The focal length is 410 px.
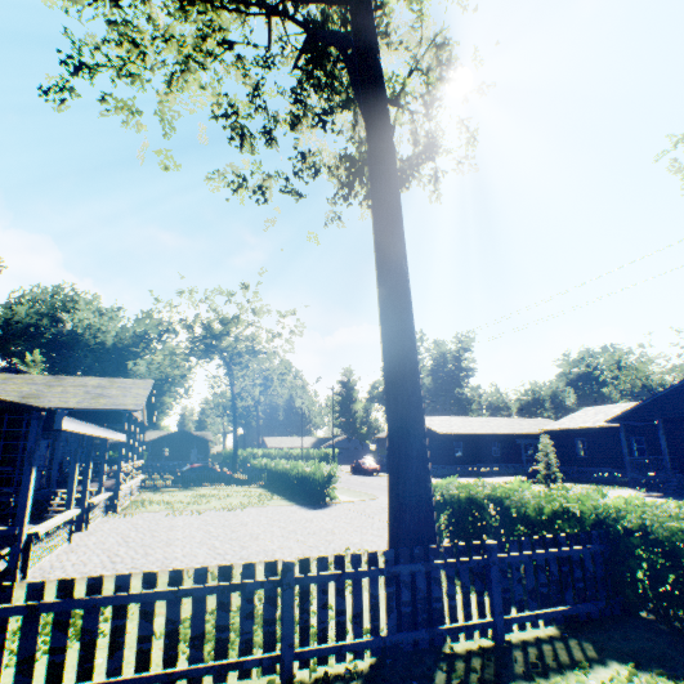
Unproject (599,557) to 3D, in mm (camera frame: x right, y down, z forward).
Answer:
(4126, 3472, 6694)

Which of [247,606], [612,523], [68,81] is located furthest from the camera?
[68,81]

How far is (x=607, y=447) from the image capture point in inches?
1374

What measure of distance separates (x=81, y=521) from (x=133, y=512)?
4696mm

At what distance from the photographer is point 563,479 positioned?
36964 millimetres

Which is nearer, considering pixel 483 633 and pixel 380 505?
pixel 483 633

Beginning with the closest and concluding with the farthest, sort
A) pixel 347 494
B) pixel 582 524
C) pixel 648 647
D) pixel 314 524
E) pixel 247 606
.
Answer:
pixel 247 606
pixel 648 647
pixel 582 524
pixel 314 524
pixel 347 494

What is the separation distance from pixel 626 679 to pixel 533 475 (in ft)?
111

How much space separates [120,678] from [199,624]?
2.84 ft

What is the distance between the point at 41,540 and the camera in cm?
927

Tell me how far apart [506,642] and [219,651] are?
153 inches

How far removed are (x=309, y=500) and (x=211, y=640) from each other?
1688cm

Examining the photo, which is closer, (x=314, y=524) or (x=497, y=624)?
(x=497, y=624)

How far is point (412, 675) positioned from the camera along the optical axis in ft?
15.5

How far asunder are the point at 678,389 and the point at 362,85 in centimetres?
2815

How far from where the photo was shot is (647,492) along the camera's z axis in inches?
1013

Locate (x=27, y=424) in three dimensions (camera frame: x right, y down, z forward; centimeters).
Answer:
(-1014, 267, 1280)

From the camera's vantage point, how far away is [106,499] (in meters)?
17.0

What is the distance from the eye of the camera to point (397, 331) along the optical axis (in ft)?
22.3

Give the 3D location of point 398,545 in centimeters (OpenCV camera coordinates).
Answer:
(82, 300, 601)

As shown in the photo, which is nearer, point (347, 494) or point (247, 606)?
point (247, 606)

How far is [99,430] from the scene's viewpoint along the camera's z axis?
12.3 m

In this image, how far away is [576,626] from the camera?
6.23m
